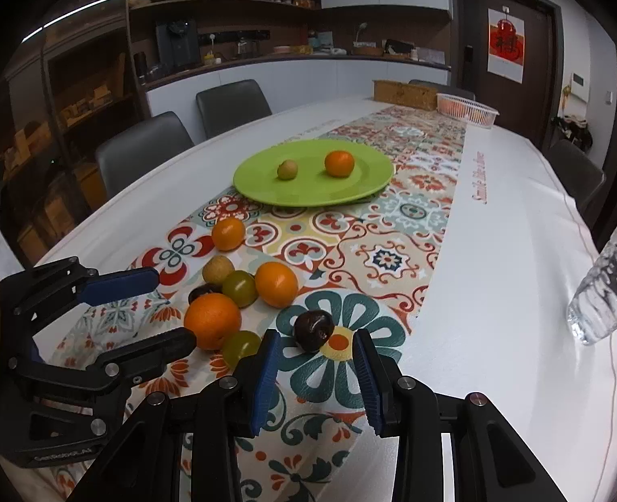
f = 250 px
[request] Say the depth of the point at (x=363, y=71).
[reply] Around 1.561 meters.
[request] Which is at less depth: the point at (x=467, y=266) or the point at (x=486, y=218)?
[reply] The point at (x=467, y=266).
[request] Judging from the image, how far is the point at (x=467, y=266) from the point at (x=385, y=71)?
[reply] Around 1.937 meters.
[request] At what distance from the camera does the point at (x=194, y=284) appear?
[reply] Around 0.211 meters.
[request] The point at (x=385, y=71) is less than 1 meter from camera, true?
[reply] No.
